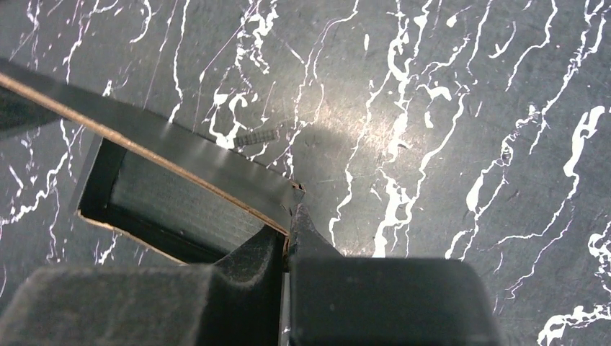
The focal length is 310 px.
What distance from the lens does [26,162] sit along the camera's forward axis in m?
0.22

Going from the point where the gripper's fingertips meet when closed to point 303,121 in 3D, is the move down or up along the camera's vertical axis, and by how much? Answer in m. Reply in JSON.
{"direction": "up", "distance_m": 0.056}

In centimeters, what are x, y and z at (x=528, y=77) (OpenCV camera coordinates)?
(15.5, -6.9, 21.6)

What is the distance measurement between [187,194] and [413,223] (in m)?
0.17

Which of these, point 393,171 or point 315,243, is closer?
point 315,243

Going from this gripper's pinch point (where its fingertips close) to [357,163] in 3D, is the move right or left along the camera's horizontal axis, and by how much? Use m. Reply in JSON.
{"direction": "right", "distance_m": 0.044}

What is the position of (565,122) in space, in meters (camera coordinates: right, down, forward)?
(0.185, -0.038, 0.220)

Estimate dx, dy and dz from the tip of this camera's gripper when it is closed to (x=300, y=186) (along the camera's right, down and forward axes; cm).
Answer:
(0.4, -1.0, 7.7)

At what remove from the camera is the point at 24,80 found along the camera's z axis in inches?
4.81

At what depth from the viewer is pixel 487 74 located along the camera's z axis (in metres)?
0.22

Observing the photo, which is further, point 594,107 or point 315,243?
point 594,107

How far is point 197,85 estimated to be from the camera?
21.7cm

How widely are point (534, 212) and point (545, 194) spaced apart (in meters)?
0.01

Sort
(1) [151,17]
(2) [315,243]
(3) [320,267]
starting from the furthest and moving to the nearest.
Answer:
(1) [151,17] > (2) [315,243] > (3) [320,267]

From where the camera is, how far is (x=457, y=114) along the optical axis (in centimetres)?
21.9

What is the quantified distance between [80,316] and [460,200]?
0.24 m

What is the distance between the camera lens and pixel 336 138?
0.727ft

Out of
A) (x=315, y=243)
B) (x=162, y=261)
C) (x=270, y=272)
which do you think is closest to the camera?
(x=270, y=272)

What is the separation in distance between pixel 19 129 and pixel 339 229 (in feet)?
0.61

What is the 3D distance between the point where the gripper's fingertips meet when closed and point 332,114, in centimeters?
9.7

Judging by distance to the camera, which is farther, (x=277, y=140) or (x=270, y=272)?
(x=277, y=140)

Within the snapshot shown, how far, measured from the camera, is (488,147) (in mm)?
222

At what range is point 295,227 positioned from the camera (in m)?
0.11

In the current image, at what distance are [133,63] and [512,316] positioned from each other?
33.7 cm

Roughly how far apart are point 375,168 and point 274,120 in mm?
80

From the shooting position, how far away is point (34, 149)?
223 mm

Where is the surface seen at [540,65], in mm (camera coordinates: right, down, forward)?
(163, -77, 215)
